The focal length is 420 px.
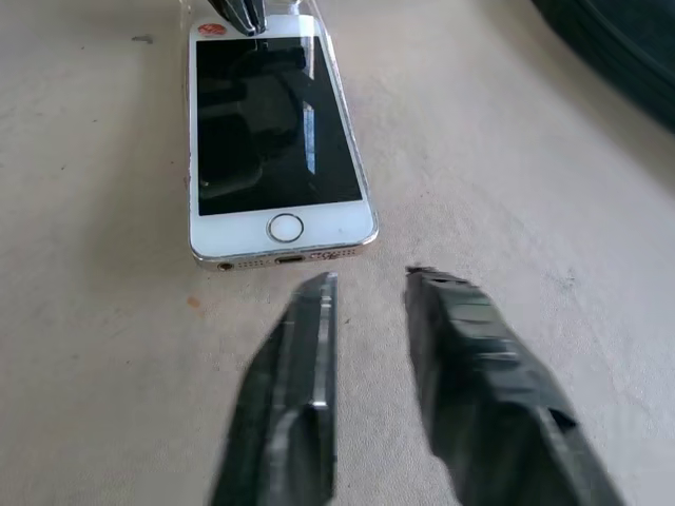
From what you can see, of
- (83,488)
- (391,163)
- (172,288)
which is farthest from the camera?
(391,163)

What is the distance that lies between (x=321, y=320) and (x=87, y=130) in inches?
5.17

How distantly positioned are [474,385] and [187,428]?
87 mm

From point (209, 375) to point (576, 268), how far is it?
13.2 cm

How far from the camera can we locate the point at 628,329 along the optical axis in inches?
5.63

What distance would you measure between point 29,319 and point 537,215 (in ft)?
0.58

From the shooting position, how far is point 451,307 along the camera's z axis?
0.07 m

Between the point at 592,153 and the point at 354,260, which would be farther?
the point at 592,153

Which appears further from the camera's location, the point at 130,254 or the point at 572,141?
the point at 572,141

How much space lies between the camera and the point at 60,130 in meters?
0.15

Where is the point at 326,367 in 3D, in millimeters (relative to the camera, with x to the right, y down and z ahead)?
(-1, 19, 68)

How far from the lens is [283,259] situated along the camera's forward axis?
128 mm

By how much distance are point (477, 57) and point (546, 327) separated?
0.421 feet

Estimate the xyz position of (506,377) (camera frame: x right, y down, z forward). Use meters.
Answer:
(0.026, 0.019, 0.062)

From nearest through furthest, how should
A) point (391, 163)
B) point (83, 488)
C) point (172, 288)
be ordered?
point (83, 488)
point (172, 288)
point (391, 163)

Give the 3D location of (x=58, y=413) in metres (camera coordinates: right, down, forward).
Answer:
(-0.076, 0.045, 0.114)

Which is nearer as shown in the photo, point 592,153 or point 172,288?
point 172,288

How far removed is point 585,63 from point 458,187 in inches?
3.96

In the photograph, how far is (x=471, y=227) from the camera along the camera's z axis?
0.507 ft

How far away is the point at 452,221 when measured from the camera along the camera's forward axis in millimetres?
155

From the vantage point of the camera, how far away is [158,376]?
0.12m

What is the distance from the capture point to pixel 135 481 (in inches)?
4.29

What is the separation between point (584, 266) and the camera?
15.2 cm
